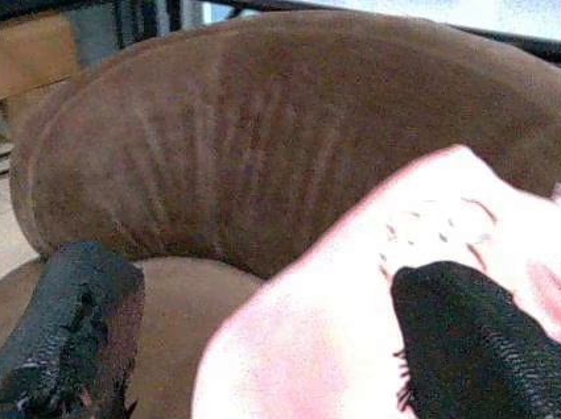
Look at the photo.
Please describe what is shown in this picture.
Two dark gripper fingers are seen in front of a brown, padded seat with a rounded back, with a bright, pale pink item of uncertain identity on the right.
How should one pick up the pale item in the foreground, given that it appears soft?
Grasp an edge gently.
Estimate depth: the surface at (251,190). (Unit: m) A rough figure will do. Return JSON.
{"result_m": 0.75}
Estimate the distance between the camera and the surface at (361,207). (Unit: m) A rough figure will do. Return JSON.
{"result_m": 0.51}
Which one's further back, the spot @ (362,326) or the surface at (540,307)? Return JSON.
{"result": "spot @ (362,326)"}
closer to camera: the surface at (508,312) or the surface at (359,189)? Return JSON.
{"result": "surface at (508,312)"}
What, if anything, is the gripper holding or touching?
The gripper's fingers are apart and do not appear to be holding anything, although one finger overlaps the pale pink item and may be touching it.
